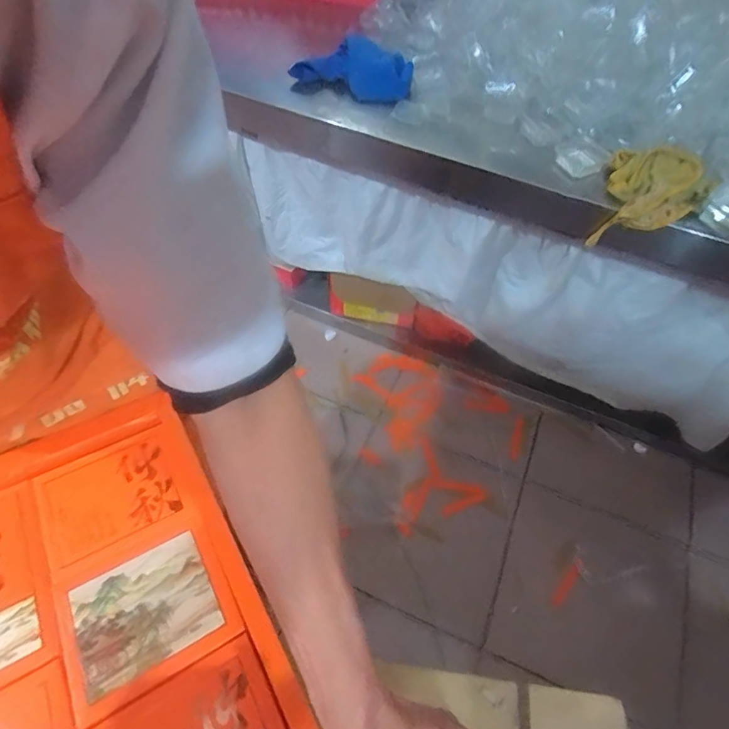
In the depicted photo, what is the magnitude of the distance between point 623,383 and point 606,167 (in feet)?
1.79

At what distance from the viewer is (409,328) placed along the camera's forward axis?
1.39 meters

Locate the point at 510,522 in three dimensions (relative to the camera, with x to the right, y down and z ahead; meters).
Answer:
(0.361, 0.391, 1.144)

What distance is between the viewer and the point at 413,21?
1019 mm

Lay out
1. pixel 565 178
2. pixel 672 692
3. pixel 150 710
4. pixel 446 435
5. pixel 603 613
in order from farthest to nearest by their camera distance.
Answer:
1. pixel 446 435
2. pixel 603 613
3. pixel 672 692
4. pixel 565 178
5. pixel 150 710

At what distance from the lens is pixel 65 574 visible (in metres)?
0.39

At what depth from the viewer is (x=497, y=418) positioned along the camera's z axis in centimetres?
128.0

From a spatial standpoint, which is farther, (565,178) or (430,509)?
(430,509)

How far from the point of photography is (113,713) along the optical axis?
33.9cm

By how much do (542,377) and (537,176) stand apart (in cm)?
59.0

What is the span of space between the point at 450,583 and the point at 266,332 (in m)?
0.99

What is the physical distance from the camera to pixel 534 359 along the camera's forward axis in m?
1.20

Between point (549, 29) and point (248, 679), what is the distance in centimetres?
109.3

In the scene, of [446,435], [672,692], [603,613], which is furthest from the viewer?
[446,435]

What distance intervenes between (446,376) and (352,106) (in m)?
0.76

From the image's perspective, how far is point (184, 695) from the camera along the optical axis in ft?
1.15

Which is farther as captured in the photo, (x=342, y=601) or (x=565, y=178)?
(x=565, y=178)

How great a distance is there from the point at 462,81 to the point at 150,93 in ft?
2.91

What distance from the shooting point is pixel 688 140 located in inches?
32.43

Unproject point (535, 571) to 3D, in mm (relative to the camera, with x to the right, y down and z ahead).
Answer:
(397, 481, 1076)

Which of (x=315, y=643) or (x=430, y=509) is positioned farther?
(x=430, y=509)

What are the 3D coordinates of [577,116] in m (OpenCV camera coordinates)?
(0.381, -0.443, 0.829)

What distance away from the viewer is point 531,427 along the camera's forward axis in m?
1.28
